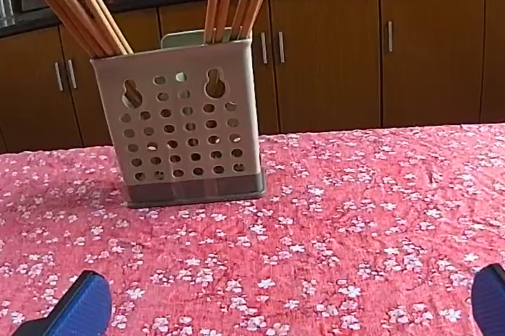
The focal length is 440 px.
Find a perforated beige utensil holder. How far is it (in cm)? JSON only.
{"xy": [181, 111], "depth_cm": 35.1}
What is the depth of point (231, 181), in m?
0.386
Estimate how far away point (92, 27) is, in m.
0.300
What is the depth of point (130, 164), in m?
0.371
